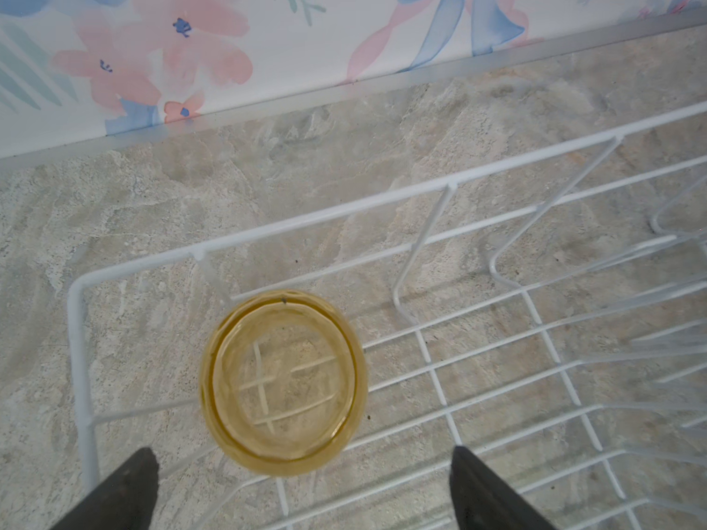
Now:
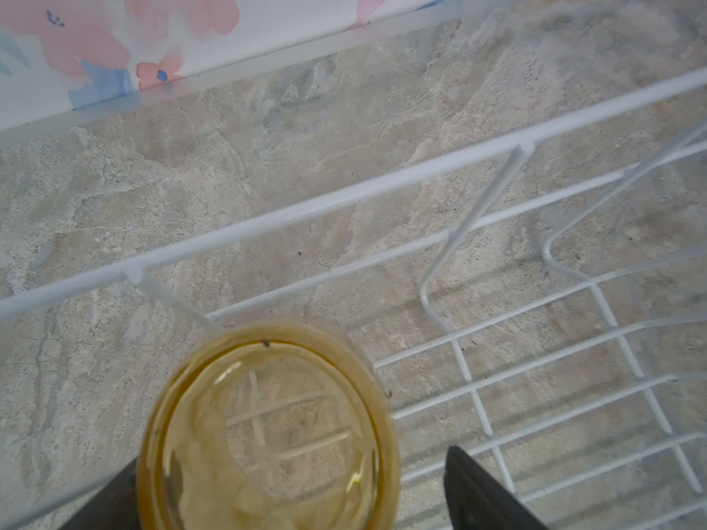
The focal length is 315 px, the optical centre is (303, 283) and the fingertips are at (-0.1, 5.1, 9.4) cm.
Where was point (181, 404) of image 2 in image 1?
[224, 342]
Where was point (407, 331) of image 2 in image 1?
[382, 327]
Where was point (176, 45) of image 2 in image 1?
[200, 89]
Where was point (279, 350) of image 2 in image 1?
[292, 309]
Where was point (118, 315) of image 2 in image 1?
[142, 306]
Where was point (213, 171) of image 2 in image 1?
[226, 192]
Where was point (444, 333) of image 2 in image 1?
[410, 325]
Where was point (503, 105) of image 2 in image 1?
[460, 152]
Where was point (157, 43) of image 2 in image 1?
[185, 87]
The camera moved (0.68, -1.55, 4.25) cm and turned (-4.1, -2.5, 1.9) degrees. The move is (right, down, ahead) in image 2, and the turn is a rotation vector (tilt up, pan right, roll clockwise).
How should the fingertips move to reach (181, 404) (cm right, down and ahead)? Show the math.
Match in image 1: (224, 342)
Lens distortion: small
Without the rotation = (224, 342) rotated by (4.1, 2.5, -1.9) degrees = (241, 321)
Shift in y = 321 - 404 = -83 px
Pixels from centre = 321 - 283 = 38 px
Depth = (focal length * move down - pixels from centre * move ahead) / shift = (315 * (-1.55) - 38 * 4.25) / (-83) = (-488.25 - 161.5) / (-83) = -649.75 / (-83) = 7.8 cm
Right of the camera: about -3.0 cm
Down from the camera: about 2.8 cm
Offset = (right, down, depth) - fingertips = (-3.0, 2.8, 7.8) - (-0.1, 5.1, 9.4) = (-2.9, -2.3, -1.6) cm
Between the fingers? no
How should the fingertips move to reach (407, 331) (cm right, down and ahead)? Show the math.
Match in image 1: (382, 327)
Lens distortion: small
Without the rotation = (382, 327) rotated by (4.1, 2.5, -1.9) degrees = (397, 302)
Shift in y = 302 - 331 = -29 px
Pixels from centre = 302 - 283 = 19 px
Depth = (focal length * move down - pixels from centre * move ahead) / shift = (315 * (-1.55) - 19 * 4.25) / (-29) = (-488.25 - 80.75) / (-29) = -569 / (-29) = 19.6 cm
Right of the camera: about 6.5 cm
Down from the camera: about 2.8 cm
Offset = (right, down, depth) - fingertips = (6.5, 2.8, 19.6) - (-0.1, 5.1, 9.4) = (6.6, -2.3, 10.2) cm
Between the fingers? no
